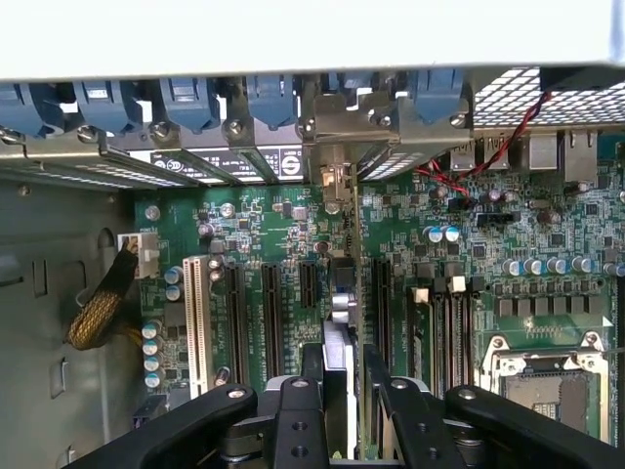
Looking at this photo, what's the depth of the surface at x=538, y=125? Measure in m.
0.18
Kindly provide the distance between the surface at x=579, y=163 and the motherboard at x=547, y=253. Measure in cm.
6
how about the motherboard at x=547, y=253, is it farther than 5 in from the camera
Yes.
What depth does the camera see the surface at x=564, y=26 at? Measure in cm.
6
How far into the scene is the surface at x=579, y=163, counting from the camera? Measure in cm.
19
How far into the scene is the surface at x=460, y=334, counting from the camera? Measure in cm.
22
